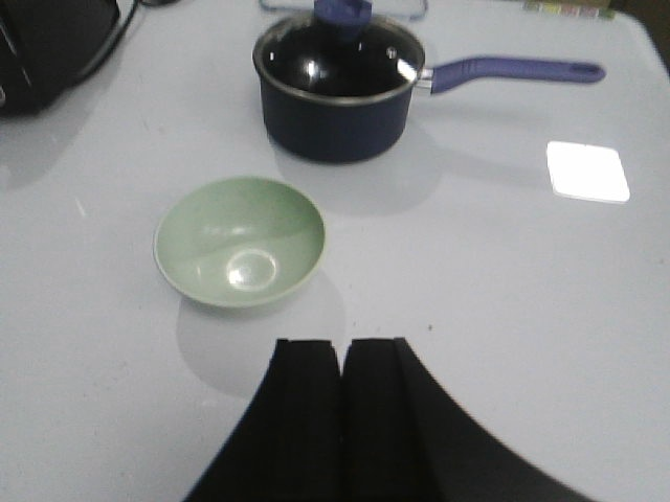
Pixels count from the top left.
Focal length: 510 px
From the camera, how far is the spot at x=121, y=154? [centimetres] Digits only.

53.8

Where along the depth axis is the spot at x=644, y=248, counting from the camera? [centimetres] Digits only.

49.7

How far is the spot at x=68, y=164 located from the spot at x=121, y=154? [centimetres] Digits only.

5.1

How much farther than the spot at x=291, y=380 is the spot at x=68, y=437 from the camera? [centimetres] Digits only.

26.0

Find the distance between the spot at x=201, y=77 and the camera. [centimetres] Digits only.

63.0

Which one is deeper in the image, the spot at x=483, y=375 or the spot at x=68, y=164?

spot at x=68, y=164

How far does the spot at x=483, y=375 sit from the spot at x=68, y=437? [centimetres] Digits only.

30.6

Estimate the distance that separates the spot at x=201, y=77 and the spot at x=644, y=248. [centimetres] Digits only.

51.8

